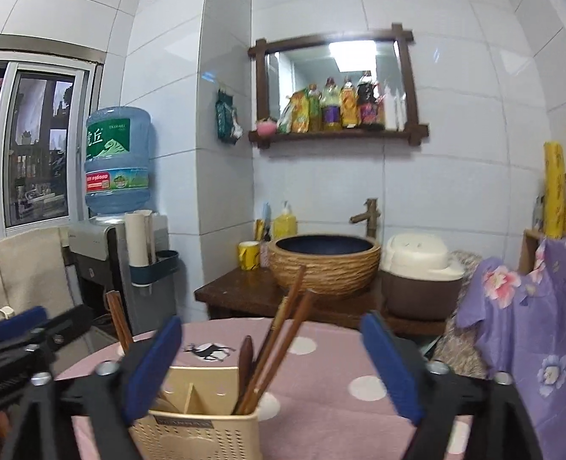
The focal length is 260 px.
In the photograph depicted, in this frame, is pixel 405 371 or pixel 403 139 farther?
pixel 403 139

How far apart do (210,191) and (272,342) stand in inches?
31.00

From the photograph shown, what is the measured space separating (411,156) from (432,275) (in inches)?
23.59

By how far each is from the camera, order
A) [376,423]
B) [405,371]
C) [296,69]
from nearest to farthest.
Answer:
[405,371], [376,423], [296,69]

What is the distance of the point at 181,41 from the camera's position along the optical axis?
0.786 m

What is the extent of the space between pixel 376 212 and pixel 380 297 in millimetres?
348

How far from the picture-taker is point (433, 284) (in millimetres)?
534

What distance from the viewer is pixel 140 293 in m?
0.766

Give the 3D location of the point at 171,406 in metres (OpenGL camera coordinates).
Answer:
(-0.123, -0.197, -0.224)

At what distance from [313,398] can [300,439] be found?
0.091 metres

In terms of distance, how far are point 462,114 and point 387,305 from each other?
2.793 feet

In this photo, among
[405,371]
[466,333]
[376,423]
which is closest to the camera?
[405,371]

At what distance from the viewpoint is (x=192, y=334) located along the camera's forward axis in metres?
0.556

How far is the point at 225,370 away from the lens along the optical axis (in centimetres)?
23.3

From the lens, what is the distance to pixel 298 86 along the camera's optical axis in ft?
3.478

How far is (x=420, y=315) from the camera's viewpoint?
22.53 inches

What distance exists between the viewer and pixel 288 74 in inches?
41.99

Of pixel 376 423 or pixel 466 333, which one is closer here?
pixel 376 423

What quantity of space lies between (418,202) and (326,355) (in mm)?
762

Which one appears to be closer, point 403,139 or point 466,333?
point 466,333

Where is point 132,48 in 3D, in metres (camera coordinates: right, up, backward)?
(-0.720, 0.909, -0.892)

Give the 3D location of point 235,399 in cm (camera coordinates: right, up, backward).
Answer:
(-5.0, -18.3, -23.6)

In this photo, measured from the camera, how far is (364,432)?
0.275 meters
